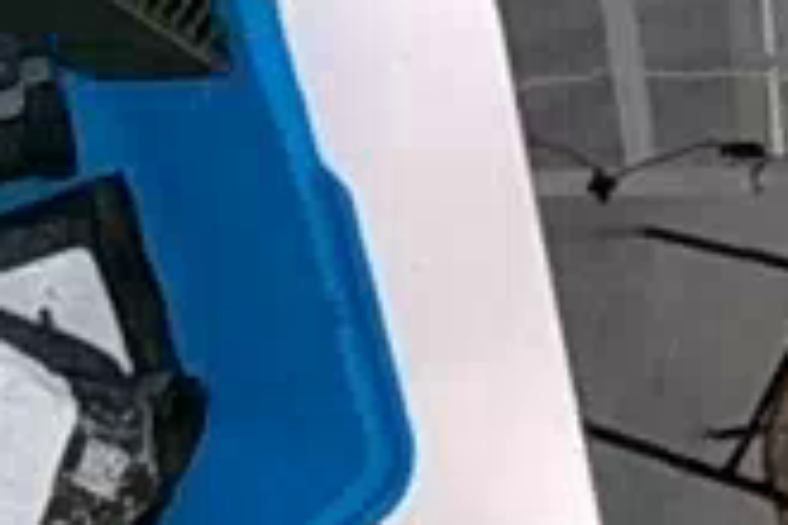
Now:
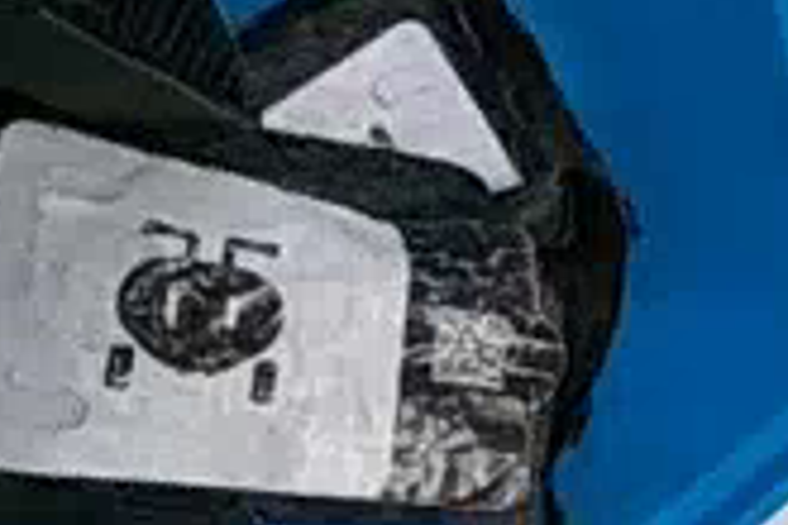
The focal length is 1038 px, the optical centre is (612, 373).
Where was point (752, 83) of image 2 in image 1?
[297, 293]
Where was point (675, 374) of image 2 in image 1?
[245, 490]
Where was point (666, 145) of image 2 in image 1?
[240, 331]
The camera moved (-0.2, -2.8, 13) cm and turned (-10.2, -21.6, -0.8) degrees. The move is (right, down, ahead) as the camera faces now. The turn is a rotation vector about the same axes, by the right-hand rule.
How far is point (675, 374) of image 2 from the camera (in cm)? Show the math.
Match in image 1: (245, 490)
Lens distortion: small
Without the rotation = (245, 490) rotated by (10.2, 21.6, 0.8) degrees = (652, 299)
Disparity in y = 299 − 374 = -75 px
Pixels from centre = 299 − 373 = -74 px
Depth = (focal length × move down − pixels from centre × move ahead) / disparity = (1038 × (-2.8) − (-74) × 13) / (-75) = (-2906.4 − (-962)) / (-75) = -1944.4 / (-75) = 25.9 cm
